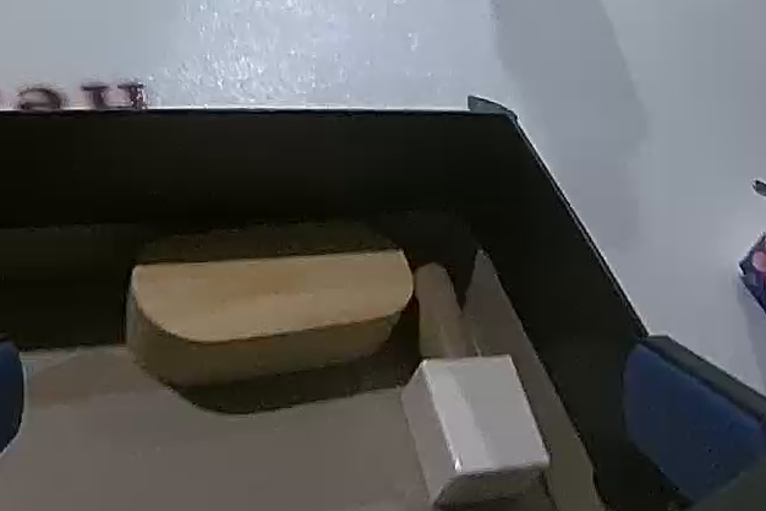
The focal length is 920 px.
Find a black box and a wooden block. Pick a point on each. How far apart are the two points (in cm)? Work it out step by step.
Black box: pixel (156, 150), depth ≈ 24.9 cm
Wooden block: pixel (268, 306), depth ≈ 25.6 cm
Offset across the image ≈ 5.4 cm
Depth offset = 25.6 − 24.9 = 0.7 cm
Total distance = √(offset across the image² + depth offset²) = √(5.4² + 0.7²) = 5.4 cm
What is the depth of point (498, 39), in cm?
44.9
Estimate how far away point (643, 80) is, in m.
0.462
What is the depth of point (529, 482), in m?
0.246
